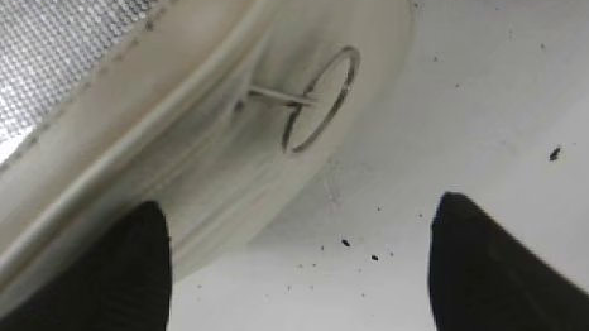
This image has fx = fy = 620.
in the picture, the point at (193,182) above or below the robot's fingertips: Above
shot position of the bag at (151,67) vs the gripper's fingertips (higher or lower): Higher
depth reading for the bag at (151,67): 4 inches
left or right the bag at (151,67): Left
